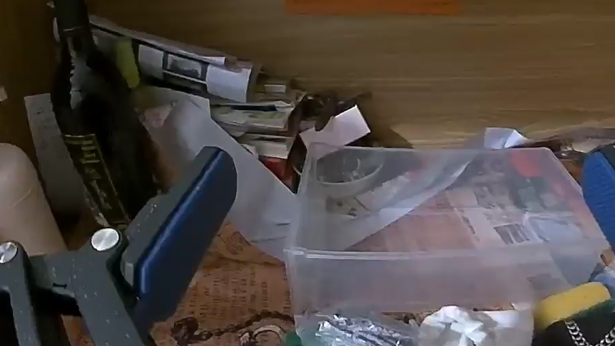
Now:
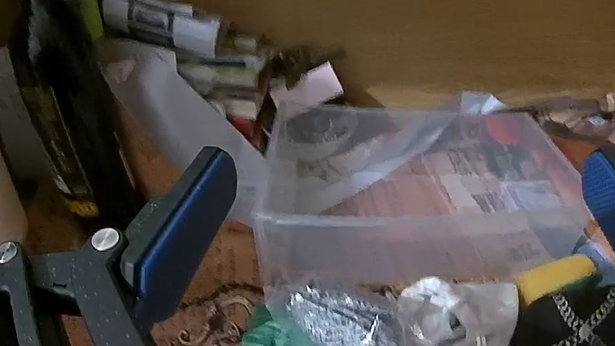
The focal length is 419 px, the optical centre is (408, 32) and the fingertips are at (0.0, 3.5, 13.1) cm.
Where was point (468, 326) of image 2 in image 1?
out of view
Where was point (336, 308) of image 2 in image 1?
[361, 334]
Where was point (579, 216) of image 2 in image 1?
[597, 245]
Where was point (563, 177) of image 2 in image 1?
[582, 206]
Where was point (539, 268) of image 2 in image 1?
[556, 296]
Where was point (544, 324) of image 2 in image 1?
out of view
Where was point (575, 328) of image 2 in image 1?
out of view
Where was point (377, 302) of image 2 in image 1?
[399, 328]
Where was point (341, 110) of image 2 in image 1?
[368, 149]
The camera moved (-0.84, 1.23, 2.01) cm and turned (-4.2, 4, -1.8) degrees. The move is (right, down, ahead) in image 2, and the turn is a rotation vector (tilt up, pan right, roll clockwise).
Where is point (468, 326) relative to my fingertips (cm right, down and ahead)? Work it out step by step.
Match in image 1: out of view, so can't triangulate
Depth by eye ≈ 19.6 cm
Right of the camera ≈ 3.5 cm
Down from the camera ≈ 16.9 cm
From the fingertips = (right, down, depth) - fingertips = (3.5, 16.9, 19.6) - (0.0, 3.5, 13.1) = (3.5, 13.4, 6.5) cm
Between the fingers? no
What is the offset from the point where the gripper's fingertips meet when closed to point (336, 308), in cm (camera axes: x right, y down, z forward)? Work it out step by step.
Match in image 1: (361, 334)
Lens distortion: too large to triangulate
Depth by eye ≈ 19.2 cm
Right of the camera ≈ -4.0 cm
Down from the camera ≈ 15.1 cm
From the fingertips = (right, down, depth) - fingertips = (-4.0, 15.1, 19.2) - (0.0, 3.5, 13.1) = (-4.0, 11.6, 6.1) cm
Between the fingers? no
